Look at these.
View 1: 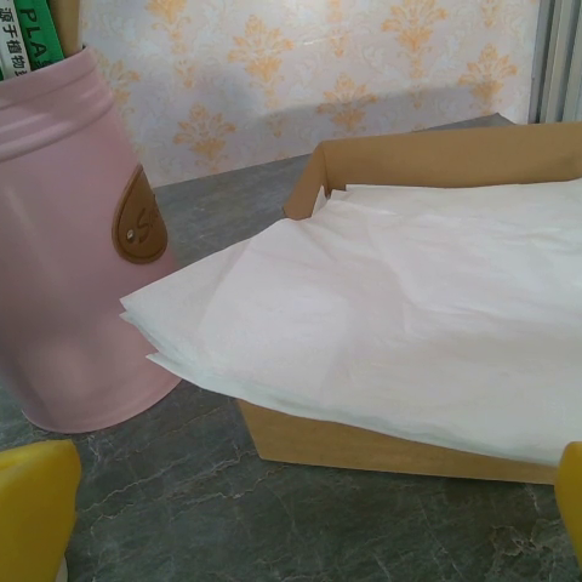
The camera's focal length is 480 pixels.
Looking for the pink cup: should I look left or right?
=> left
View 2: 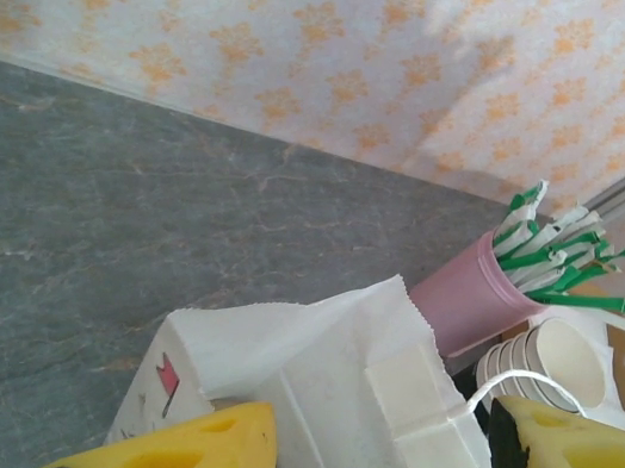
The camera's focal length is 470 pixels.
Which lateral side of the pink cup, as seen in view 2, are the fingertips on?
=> left
